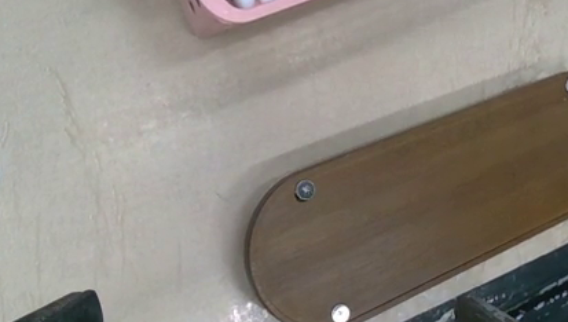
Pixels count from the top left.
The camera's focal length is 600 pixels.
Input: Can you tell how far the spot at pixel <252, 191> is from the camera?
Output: ~364 mm
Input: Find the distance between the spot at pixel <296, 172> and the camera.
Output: ~353 mm
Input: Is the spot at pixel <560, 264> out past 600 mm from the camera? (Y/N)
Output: N
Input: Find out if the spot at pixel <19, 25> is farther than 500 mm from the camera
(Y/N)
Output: N
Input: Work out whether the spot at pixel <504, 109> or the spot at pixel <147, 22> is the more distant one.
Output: the spot at pixel <504, 109>
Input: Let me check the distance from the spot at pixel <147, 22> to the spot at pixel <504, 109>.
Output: ~235 mm
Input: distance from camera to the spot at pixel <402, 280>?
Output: ~372 mm
